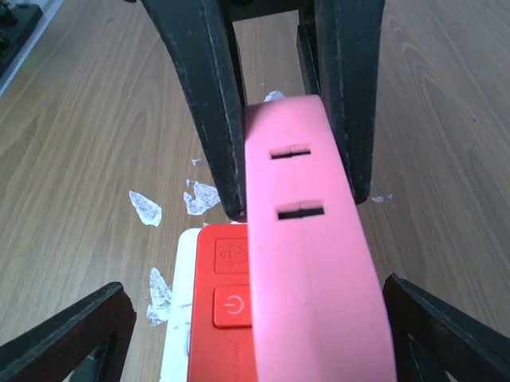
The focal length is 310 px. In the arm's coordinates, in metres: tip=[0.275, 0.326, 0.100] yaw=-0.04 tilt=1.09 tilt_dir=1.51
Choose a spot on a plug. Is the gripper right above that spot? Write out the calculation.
Plug: pixel (311, 263)
Going straight down, the gripper lands at: (257, 299)
Error right in the picture ≈ 0.005 m
Error up in the picture ≈ -0.013 m, ignoring height (the point only appears above the landing spot because of the viewpoint)
Picture right, in the arm's axes = (cos(yaw), sin(yaw)) = (cos(-0.04), sin(-0.04)) = (0.999, -0.040)
Picture up, in the arm's axes = (-sin(yaw), cos(yaw)) = (0.040, 0.999)
Move = error right × picture right + error up × picture up = 0.005 × (0.999, -0.040) + (-0.013) × (0.040, 0.999) = (0.004, -0.013) m
Goal = tip + move = (0.275, 0.326) + (0.004, -0.013) = (0.279, 0.313) m
Length of the move = √(0.004² + (-0.013)²) = 0.014 m
Lined up (within 0.02 m)? 0.014 < 0.02, so yes
